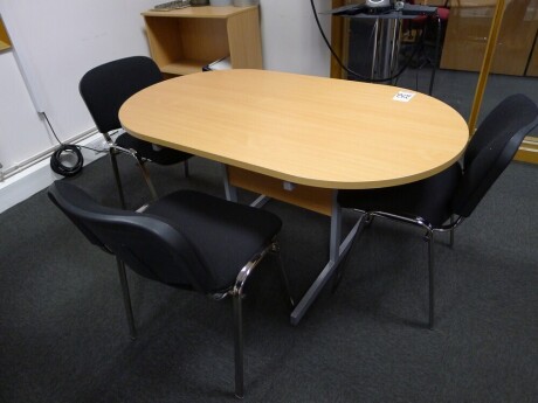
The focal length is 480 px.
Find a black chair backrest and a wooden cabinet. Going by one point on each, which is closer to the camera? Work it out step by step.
Black chair backrest: pixel (136, 240), depth ≈ 124.2 cm
Wooden cabinet: pixel (204, 37), depth ≈ 362.9 cm
Compare the depths: 124.2 < 362.9
Answer: black chair backrest
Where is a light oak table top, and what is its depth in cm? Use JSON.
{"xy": [299, 126], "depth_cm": 173.3}
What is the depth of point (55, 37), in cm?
292.9
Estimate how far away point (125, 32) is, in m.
3.361
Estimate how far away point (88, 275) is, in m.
2.254
